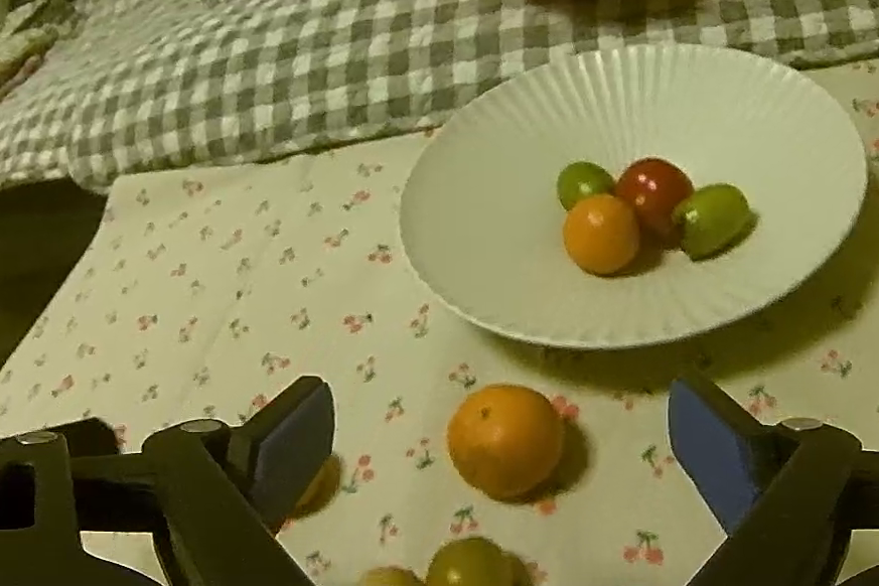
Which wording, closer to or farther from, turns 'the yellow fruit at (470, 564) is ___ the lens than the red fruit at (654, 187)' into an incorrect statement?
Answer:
farther from
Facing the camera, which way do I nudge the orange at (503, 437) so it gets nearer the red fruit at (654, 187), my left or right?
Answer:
left
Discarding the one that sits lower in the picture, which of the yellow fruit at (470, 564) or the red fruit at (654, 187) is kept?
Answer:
the red fruit
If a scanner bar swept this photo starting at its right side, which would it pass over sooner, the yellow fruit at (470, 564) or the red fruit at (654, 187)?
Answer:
the red fruit
